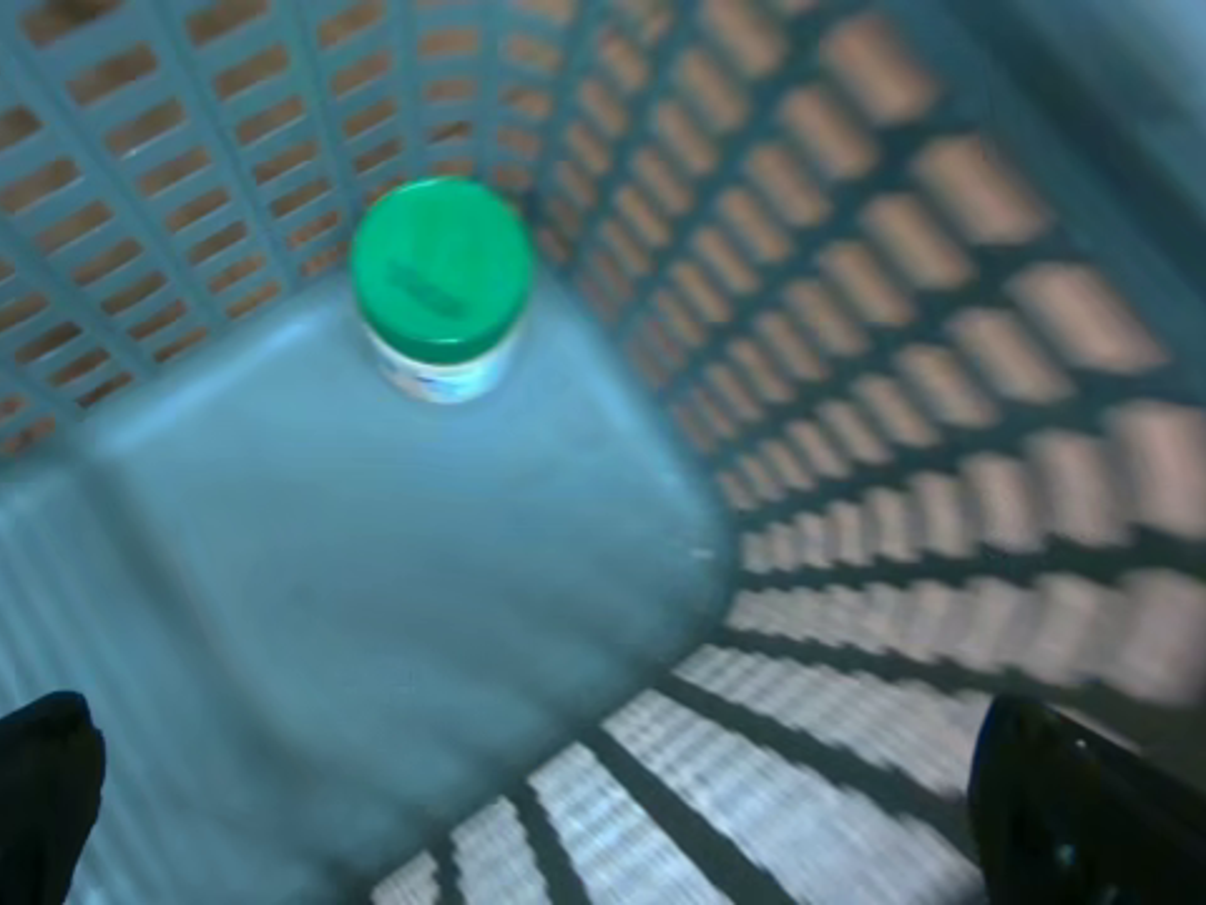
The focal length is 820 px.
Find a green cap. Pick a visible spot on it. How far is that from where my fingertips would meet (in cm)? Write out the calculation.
Where the fingertips would meet: pixel (492, 744), depth ≈ 9.5 cm
Green cap: pixel (438, 242), depth ≈ 30.0 cm
Forward = object depth - fingertip depth = 30.0 - 9.5 = 20.5 cm
Right of the fingertips ≈ -2.2 cm
Down from the fingertips ≈ -11.2 cm
Distance = √(forward² + right² + down²) = √(20.5² + (-2.2)² + (-11.2)²) = 23.5 cm
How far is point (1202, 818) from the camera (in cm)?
6.4
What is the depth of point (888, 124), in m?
0.188
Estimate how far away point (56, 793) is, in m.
0.088
